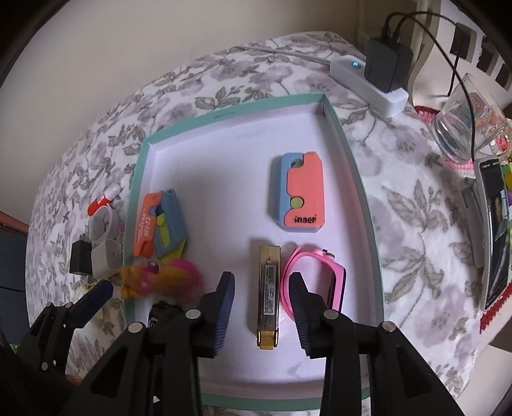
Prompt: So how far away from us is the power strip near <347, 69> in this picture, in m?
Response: 0.179 meters

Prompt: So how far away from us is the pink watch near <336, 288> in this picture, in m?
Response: 0.130 meters

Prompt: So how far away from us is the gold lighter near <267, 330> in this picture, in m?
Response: 0.131 meters

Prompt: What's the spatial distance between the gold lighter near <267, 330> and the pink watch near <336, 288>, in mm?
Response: 59 millimeters

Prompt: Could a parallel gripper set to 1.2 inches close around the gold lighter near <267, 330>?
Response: yes

